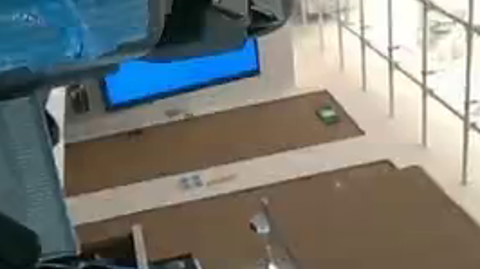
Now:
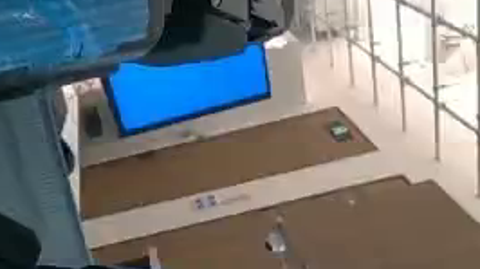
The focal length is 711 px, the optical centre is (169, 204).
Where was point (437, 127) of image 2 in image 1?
[424, 112]
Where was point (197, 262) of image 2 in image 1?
[182, 241]
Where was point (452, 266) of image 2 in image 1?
[435, 251]
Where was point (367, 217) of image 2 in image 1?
[352, 201]
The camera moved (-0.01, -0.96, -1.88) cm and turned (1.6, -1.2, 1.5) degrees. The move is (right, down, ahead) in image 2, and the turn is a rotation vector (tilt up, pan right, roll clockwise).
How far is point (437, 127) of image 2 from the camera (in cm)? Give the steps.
Match in image 1: (424, 112)
Lens distortion: small
Without the rotation = (424, 112) rotated by (-1.6, 1.2, -1.5) degrees = (438, 125)
Parallax in y = 125 − 127 = -2 px, too small to triangulate
Depth ≈ 436.5 cm
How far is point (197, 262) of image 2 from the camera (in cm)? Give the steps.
Match in image 1: (182, 241)
Lens distortion: small
Without the rotation = (182, 241) rotated by (-1.6, 1.2, -1.5) degrees = (198, 260)
Parallax in y = 260 − 262 = -2 px, too small to triangulate
Depth ≈ 376.1 cm
